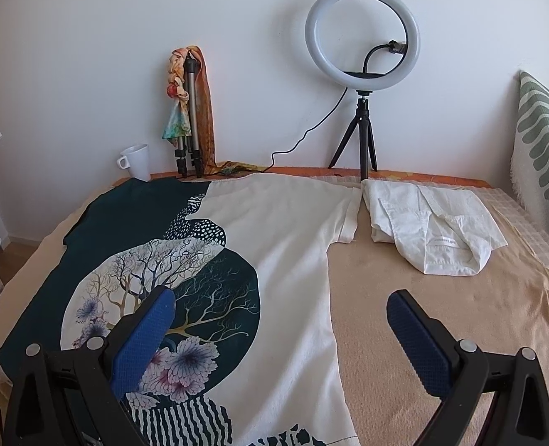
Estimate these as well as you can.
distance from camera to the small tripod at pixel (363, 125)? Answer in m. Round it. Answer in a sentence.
Its depth is about 0.53 m.

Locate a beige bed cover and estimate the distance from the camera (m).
(444, 308), 0.26 m

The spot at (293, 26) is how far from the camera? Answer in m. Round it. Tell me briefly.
Close to 0.47 m.

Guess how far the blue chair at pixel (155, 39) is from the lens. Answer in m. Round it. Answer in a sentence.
I don't see the blue chair anywhere in the frame.

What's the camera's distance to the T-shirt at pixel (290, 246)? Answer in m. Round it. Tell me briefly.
Estimated at 0.37 m.

